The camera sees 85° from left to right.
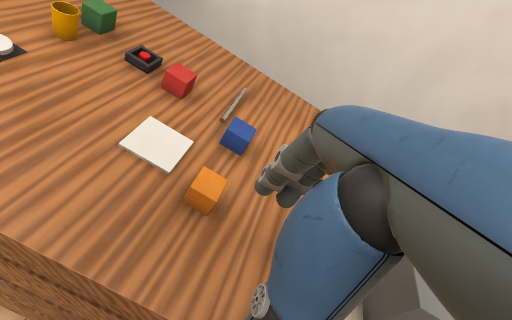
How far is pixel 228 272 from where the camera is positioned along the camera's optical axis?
435 mm

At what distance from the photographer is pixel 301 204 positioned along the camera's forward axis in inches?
5.04

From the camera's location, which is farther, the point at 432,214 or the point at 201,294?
the point at 201,294

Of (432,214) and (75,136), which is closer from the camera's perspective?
(432,214)

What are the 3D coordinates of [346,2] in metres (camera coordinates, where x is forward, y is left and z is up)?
(1.145, -0.370, 0.644)

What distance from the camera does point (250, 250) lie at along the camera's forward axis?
18.82 inches

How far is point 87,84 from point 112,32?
21.9cm

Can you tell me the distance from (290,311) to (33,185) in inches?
16.23

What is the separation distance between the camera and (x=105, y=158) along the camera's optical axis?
18.13 inches

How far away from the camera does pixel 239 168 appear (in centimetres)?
59.1

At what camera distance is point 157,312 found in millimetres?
357

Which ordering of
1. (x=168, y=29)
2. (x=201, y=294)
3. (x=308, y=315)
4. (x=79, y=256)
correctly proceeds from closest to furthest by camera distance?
(x=308, y=315) < (x=79, y=256) < (x=201, y=294) < (x=168, y=29)

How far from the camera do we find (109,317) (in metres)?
0.519

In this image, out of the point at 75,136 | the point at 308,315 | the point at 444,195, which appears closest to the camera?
the point at 444,195

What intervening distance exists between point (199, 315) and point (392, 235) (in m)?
0.352

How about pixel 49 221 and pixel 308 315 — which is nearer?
pixel 308 315

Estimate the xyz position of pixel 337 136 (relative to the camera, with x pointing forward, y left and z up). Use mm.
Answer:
(150, -44, 13)

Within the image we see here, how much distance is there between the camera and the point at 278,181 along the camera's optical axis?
27.7 cm

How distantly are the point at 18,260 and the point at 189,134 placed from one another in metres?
0.357

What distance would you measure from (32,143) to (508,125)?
1700 millimetres

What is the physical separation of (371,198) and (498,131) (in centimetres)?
160.2

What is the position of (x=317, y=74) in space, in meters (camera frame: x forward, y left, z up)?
(1.352, -0.297, 0.413)

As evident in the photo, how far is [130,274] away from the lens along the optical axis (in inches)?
14.57
